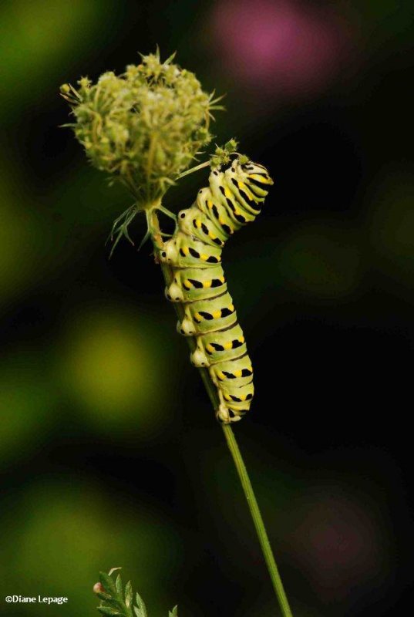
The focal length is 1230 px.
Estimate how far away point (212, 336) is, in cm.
22.9
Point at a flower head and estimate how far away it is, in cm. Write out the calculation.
Pixel: (143, 124)
Edge pixels: (73, 112), (210, 136)
Size in the image = sqrt((210 - 73)**2 + (136 - 112)**2) = 139 px
True size ~ 2.1 cm
Distance from the camera = focal length * true size / size in the image = 1230 * 2.1 / 139 = 18.6 cm
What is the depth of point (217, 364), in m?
0.231
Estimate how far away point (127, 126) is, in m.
0.183
